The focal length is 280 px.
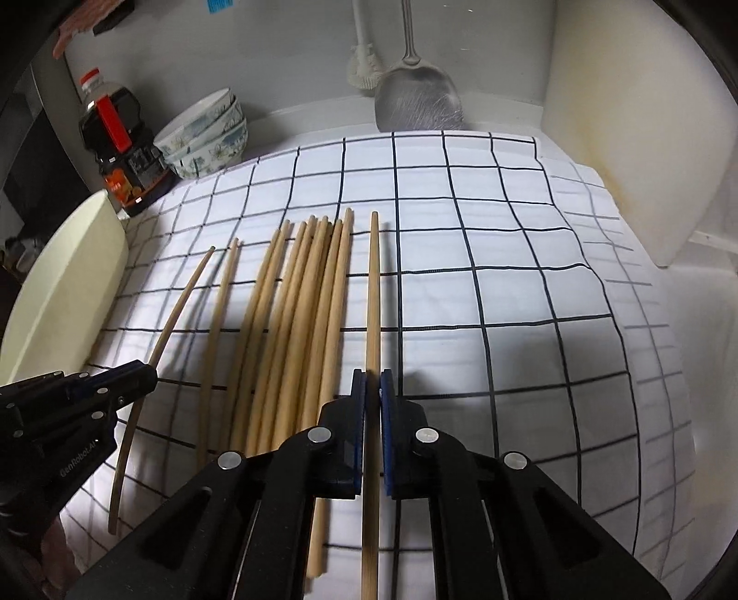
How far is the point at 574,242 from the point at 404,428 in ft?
0.62

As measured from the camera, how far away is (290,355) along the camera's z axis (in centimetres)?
15.1

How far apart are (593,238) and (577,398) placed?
142 mm

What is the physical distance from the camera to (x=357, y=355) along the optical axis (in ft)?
0.50

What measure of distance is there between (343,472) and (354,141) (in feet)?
0.88

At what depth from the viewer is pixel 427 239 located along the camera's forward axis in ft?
0.61

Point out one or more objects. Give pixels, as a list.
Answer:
- pale cutting board (623, 139)

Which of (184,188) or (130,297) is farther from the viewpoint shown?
(184,188)

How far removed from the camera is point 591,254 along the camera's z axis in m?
0.16

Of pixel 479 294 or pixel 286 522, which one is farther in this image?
pixel 479 294

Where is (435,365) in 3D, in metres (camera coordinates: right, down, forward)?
(0.034, 0.026, 0.144)

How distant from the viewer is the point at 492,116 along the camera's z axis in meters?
0.29

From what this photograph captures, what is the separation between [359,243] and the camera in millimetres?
194

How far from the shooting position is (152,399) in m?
0.15

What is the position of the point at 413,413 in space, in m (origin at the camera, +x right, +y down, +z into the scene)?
(0.014, 0.033, 0.090)

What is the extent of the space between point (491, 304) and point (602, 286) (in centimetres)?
8.7

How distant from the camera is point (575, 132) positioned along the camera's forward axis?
0.22 m

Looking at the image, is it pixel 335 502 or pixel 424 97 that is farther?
pixel 424 97
